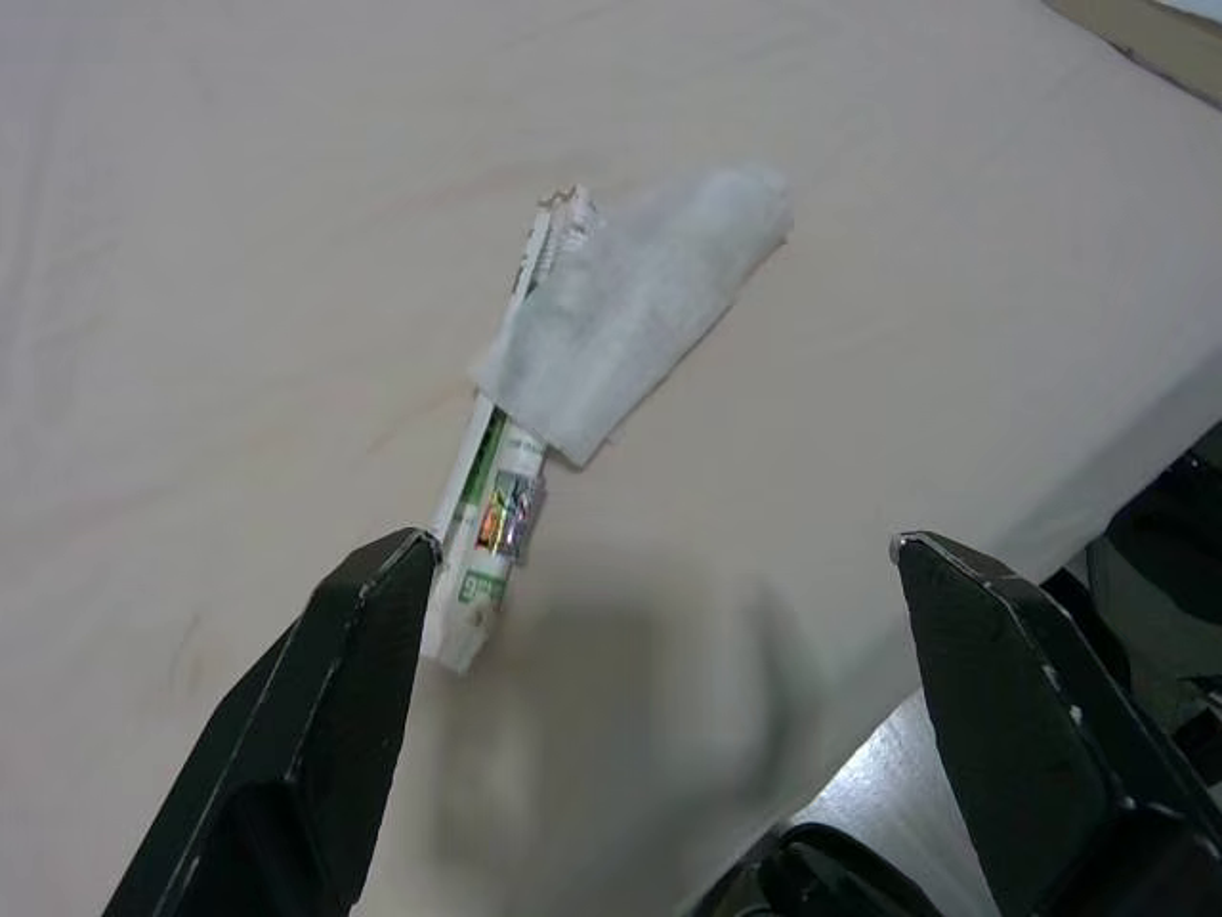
What distance separates the white tissue from the camera, in mm?
=> 246mm.
Longest visible extent of the white tissue, in mm?
=> 117mm.
